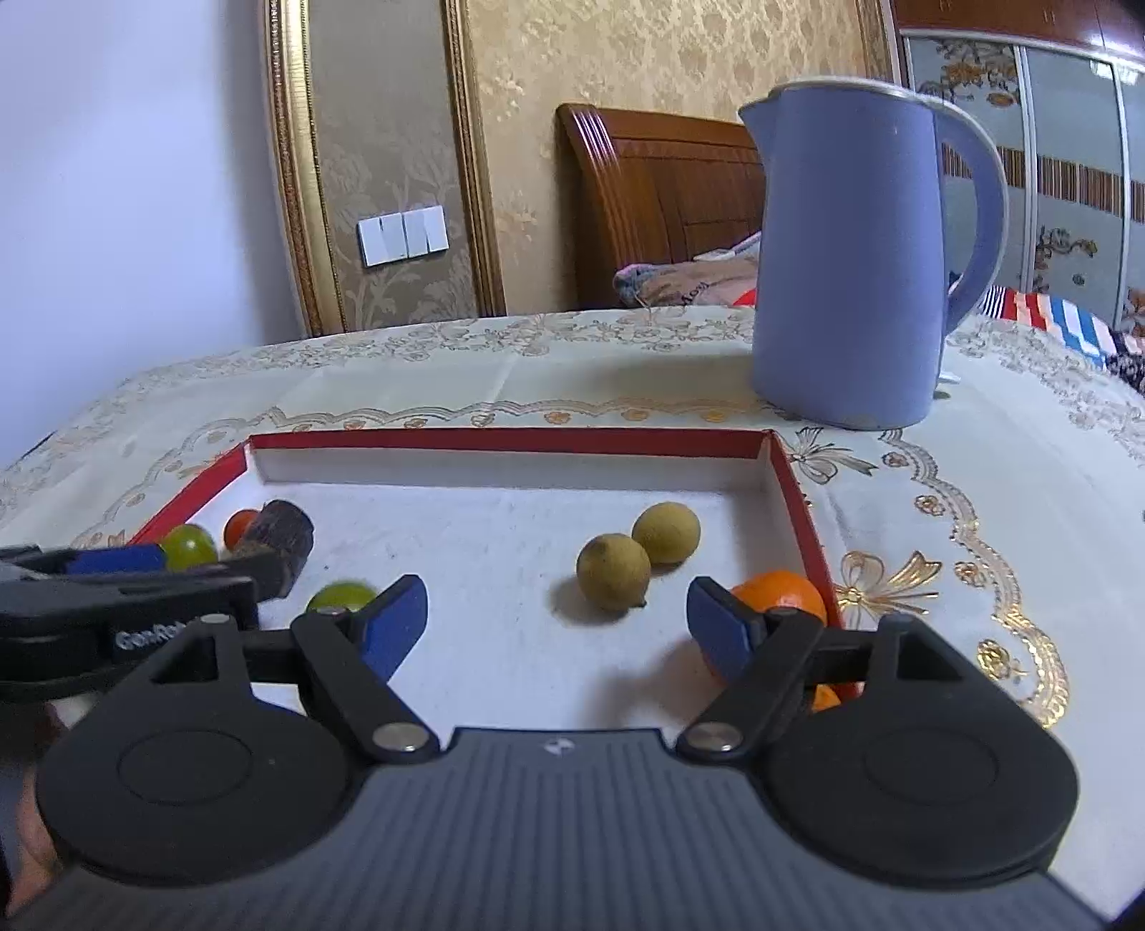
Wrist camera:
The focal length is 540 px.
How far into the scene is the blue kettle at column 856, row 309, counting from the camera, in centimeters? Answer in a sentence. The blue kettle at column 856, row 309 is at a depth of 29.1 centimeters.
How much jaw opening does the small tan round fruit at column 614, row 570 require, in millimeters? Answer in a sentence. The span of the small tan round fruit at column 614, row 570 from edge to edge is 28 millimeters.
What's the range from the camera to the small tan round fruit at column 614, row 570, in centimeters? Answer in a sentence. Seen from the camera, the small tan round fruit at column 614, row 570 lies at a depth of 19.3 centimeters.
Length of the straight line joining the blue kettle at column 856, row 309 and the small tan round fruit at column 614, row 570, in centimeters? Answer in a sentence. The Euclidean distance from the blue kettle at column 856, row 309 to the small tan round fruit at column 614, row 570 measures 23.7 centimeters.
